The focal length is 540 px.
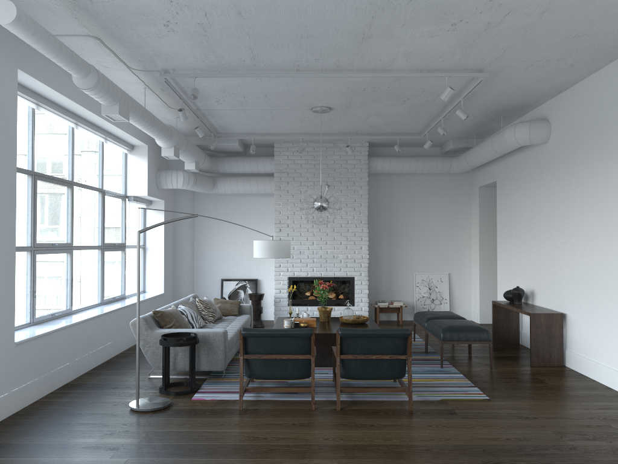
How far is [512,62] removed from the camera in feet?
17.4

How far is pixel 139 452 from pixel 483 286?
7.31m

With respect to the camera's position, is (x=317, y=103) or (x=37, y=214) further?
(x=37, y=214)

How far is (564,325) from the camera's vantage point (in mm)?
6309

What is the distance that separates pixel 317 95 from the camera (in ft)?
21.3

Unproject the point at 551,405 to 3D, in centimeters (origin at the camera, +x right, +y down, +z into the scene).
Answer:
(215, 153, 475)

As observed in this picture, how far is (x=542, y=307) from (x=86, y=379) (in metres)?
5.46

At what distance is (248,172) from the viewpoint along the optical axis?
964 centimetres

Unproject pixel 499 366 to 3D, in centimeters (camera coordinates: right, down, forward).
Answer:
(222, 156, 623)

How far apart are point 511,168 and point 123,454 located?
6585mm

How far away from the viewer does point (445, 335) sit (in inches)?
240

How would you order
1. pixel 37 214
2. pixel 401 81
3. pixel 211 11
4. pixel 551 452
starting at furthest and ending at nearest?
pixel 37 214 → pixel 401 81 → pixel 211 11 → pixel 551 452

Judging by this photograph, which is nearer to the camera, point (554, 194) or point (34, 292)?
point (34, 292)

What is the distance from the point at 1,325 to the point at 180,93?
331cm

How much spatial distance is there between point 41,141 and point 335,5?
3103 cm

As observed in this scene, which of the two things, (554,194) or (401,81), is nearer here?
(401,81)

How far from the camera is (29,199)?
49.2 ft

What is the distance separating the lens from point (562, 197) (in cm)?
637

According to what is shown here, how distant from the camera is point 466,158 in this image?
879 cm

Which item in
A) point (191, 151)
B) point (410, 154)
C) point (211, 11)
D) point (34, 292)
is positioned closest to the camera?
point (211, 11)

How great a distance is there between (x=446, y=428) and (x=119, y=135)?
5.73 m

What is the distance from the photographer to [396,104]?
6905mm

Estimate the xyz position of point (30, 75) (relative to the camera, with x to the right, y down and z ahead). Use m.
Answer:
(-2.50, -1.40, 4.80)
